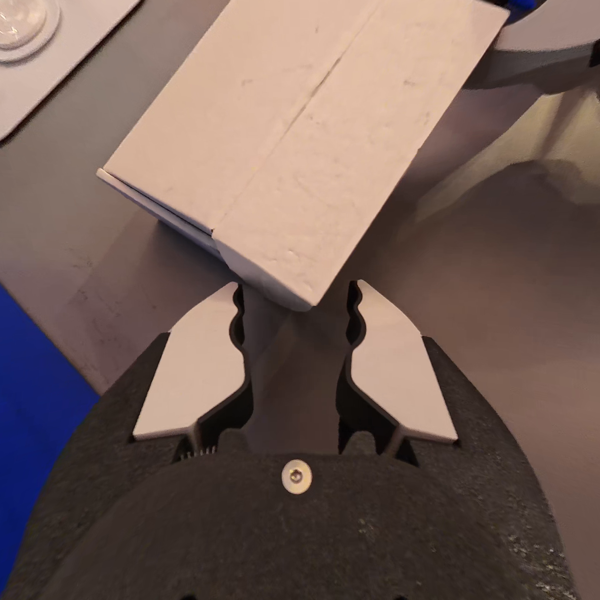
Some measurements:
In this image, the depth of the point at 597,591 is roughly 126 millimetres.
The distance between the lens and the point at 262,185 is 105 millimetres.
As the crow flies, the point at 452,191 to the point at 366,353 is 153 millimetres.
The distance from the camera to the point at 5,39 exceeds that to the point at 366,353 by 152 millimetres.
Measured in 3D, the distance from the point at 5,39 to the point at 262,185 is 350 millimetres.
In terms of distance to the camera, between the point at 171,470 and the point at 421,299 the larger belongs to the point at 421,299.
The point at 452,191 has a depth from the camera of 173 millimetres.
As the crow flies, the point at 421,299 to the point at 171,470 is 157 millimetres.
